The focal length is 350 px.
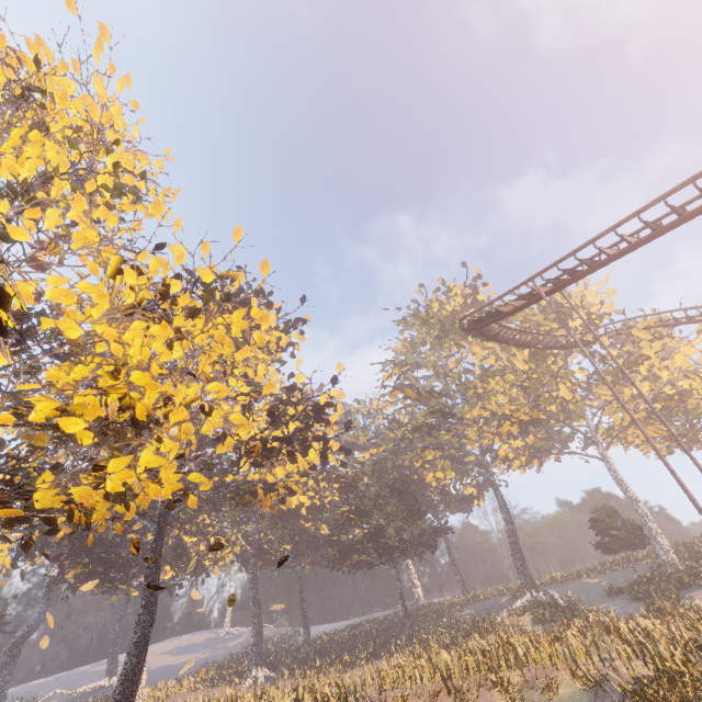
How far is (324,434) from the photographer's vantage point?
87.5 ft

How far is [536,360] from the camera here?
40750mm

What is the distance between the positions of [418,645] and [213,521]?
26.8 metres

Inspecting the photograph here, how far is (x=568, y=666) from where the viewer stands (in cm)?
1323

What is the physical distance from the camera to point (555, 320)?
42.3 meters

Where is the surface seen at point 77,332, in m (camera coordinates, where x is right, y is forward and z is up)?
(-6.03, 7.74, 0.40)

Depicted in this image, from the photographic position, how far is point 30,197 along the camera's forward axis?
1021 cm

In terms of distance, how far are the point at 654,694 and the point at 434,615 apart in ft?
132

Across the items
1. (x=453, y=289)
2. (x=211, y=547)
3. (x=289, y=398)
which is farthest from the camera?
(x=453, y=289)

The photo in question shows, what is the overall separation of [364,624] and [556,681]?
4054cm

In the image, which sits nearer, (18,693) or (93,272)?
(93,272)

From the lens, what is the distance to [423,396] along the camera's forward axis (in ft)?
133

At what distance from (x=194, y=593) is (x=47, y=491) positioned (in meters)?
4.64

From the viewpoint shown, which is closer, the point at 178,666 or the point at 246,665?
the point at 246,665

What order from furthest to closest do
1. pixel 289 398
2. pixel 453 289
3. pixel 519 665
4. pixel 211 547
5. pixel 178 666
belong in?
pixel 178 666, pixel 453 289, pixel 289 398, pixel 519 665, pixel 211 547

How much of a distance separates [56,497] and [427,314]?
44.0m

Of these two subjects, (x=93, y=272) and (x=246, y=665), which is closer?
(x=93, y=272)

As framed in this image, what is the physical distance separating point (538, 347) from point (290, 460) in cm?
2533

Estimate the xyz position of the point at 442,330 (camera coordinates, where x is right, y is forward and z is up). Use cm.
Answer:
(1306, 5003, 289)

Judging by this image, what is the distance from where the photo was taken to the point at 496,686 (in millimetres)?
14742

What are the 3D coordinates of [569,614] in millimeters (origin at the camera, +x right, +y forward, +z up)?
(17437, 27969, -21020)

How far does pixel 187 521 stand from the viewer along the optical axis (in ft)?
130

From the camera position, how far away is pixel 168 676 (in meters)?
50.1
